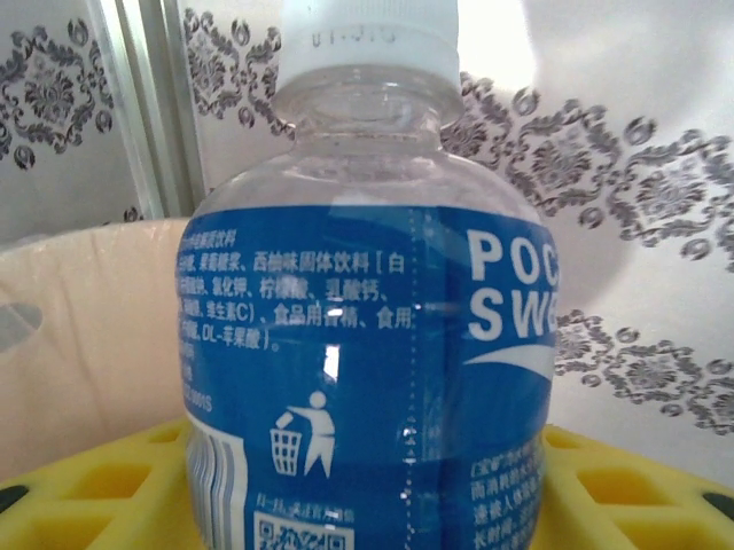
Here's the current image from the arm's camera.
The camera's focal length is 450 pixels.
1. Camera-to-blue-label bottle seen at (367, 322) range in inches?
Roughly 2.0 inches
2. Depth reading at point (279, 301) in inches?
Roughly 2.0 inches
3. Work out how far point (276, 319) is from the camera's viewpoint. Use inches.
Roughly 2.0 inches
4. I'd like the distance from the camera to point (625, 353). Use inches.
Roughly 12.7 inches
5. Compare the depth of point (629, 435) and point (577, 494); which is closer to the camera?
Point (577, 494)
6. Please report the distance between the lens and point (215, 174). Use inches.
Roughly 14.4 inches
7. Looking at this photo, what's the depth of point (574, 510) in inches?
Roughly 2.5 inches
